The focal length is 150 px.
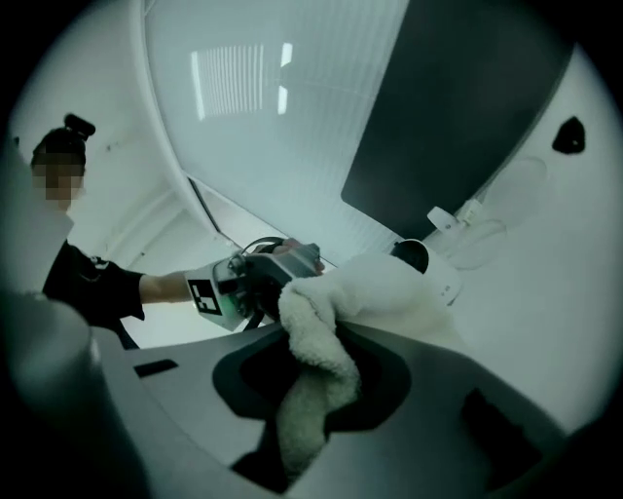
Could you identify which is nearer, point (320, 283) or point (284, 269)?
point (320, 283)

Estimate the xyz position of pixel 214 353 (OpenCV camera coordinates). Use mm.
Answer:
(-40, 41, 45)

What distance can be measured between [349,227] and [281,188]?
296 mm

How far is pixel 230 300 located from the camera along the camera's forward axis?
0.16m

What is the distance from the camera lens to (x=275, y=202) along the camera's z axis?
0.61 m

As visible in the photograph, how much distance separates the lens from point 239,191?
69.7 cm

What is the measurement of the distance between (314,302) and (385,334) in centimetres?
4.5

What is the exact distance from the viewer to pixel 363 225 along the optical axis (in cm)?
46.1

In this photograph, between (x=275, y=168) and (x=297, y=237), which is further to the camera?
(x=297, y=237)

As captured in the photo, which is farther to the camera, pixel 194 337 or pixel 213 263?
pixel 194 337

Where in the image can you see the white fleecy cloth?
(381, 291)

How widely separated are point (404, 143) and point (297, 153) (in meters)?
0.30

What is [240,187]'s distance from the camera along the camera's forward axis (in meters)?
0.67

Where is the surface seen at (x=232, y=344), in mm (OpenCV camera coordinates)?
(-38, 44, 56)

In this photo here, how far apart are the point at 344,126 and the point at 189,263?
2142 mm

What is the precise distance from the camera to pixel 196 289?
164mm

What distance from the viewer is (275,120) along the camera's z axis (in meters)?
0.34

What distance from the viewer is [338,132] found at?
0.29 m
